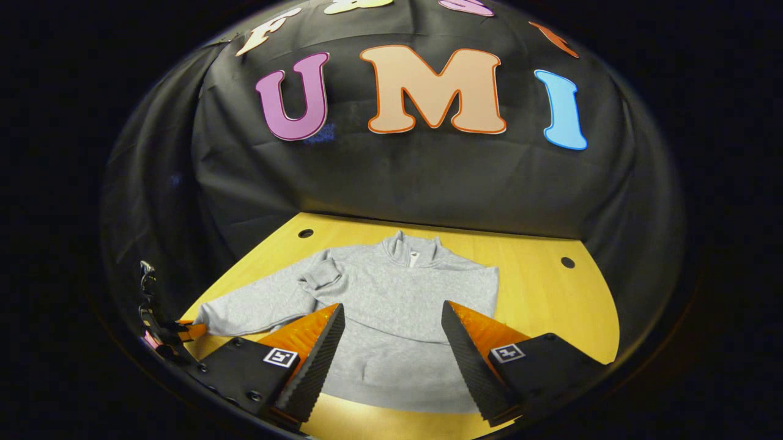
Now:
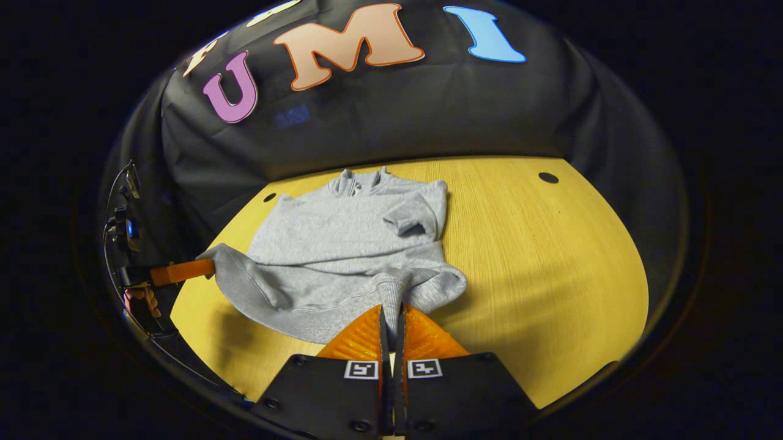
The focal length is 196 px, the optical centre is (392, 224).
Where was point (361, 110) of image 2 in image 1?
[428, 171]
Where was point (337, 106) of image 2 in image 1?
[405, 159]
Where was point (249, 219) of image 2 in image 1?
[282, 251]
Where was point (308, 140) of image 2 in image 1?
[363, 185]
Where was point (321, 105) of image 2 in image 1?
[390, 153]
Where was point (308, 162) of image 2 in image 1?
[355, 206]
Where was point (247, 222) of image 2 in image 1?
[279, 254]
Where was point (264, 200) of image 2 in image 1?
[299, 235]
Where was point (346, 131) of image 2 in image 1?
[406, 188]
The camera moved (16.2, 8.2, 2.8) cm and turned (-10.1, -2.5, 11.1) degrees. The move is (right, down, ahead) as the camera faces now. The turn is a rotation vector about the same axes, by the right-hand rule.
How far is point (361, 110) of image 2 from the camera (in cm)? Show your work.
Match in image 1: (428, 171)
Lens distortion: too large to triangulate
Depth ≈ 45.1 cm
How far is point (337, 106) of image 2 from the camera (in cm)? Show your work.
Match in image 1: (405, 159)
Lens distortion: too large to triangulate
Depth ≈ 44.1 cm
